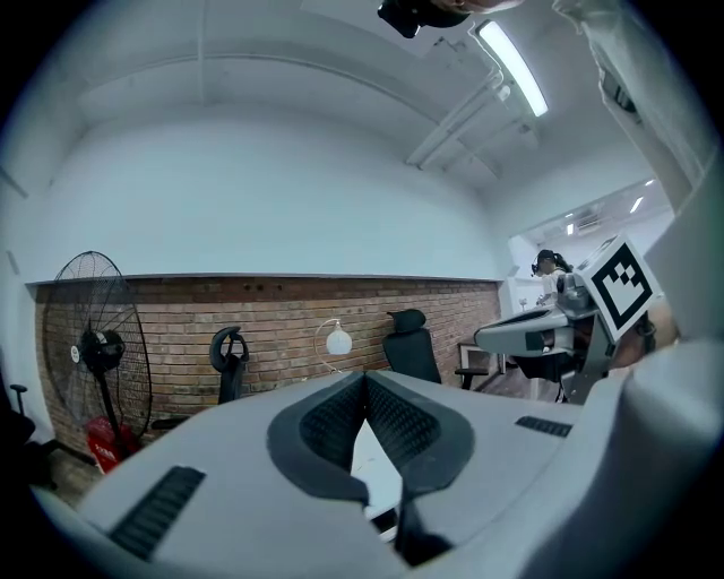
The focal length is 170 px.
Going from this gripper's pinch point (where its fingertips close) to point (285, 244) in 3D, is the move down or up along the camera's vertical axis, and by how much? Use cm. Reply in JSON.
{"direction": "up", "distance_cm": 30.7}

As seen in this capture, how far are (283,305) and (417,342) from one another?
954 millimetres

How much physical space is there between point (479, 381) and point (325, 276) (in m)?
2.261

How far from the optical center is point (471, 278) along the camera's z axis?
1759 mm

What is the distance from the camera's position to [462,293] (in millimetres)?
1846

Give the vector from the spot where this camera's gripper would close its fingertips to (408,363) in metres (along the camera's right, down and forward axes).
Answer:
(0.279, 0.438, 0.942)

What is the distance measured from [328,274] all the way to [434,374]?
3.453 feet

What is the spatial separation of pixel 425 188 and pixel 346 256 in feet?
4.442

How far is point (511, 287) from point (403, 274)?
2378 millimetres

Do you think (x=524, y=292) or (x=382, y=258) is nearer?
(x=382, y=258)

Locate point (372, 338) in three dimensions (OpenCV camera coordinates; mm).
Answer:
(54, 360, 1206)

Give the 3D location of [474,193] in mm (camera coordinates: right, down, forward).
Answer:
(1882, -1648, 2419)

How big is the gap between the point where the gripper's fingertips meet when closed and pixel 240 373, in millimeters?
597

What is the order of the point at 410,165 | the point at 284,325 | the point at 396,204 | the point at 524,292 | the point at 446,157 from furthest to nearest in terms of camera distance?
the point at 524,292 → the point at 446,157 → the point at 410,165 → the point at 396,204 → the point at 284,325

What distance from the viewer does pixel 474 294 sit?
6.546 ft

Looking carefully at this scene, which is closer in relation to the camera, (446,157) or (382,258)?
(382,258)

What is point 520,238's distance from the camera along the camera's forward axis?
256.6 cm

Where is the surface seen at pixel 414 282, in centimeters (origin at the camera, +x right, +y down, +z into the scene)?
(44.4, -6.4, 149.8)

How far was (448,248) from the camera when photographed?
1639 millimetres

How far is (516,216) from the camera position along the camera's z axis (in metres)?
2.084

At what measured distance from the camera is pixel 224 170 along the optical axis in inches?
30.25

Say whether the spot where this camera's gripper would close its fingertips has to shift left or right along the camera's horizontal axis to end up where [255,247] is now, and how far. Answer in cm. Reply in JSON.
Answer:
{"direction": "left", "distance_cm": 60.9}

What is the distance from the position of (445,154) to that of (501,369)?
3.235 m

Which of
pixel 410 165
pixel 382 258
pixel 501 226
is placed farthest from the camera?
pixel 501 226

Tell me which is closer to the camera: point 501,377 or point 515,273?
point 501,377

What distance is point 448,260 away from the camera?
1.595 meters

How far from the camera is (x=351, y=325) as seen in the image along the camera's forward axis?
1.150 metres
